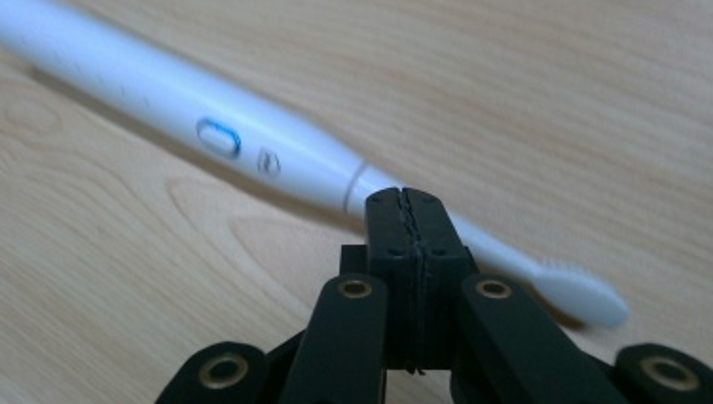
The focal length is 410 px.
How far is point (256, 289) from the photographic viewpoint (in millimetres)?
128

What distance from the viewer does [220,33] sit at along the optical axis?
16.7 cm

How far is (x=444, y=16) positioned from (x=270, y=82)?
75 mm

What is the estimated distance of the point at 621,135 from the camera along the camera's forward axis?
140mm

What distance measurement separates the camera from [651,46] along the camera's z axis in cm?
15.3

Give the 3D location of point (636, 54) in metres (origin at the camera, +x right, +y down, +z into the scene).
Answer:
(0.106, -0.056, 0.152)

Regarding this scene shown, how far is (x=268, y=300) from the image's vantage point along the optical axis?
0.126 m

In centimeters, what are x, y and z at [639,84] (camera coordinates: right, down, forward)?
(10.4, -4.3, 14.7)

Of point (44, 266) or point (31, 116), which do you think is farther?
point (31, 116)

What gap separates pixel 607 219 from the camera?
13.0cm

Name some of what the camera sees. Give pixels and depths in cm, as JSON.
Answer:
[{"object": "blue-ringed button", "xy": [220, 137], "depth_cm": 13.1}]

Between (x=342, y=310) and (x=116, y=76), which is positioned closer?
(x=342, y=310)

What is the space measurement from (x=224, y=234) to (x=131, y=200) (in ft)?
0.119

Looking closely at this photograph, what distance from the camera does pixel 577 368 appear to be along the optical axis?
52 millimetres

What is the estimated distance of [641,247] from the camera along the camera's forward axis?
0.412 feet

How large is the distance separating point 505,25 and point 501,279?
0.125 meters

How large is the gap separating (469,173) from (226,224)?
0.270ft
